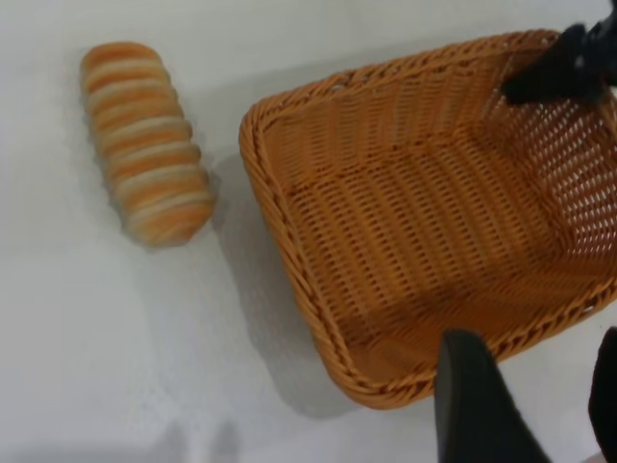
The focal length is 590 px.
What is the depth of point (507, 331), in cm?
36.5
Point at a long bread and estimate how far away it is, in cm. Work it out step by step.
Position in the image: (146, 153)
Endpoints: (111, 43), (178, 243)
Size in pixels = √((178 − 111)² + (243 − 43)²) = 211 px
Physical size ≈ 14.4 cm
Depth = focal length × physical size ÷ size in pixels = 590 × 14.4 ÷ 211 = 40.3 cm
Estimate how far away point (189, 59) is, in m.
0.460
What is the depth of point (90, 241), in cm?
39.0
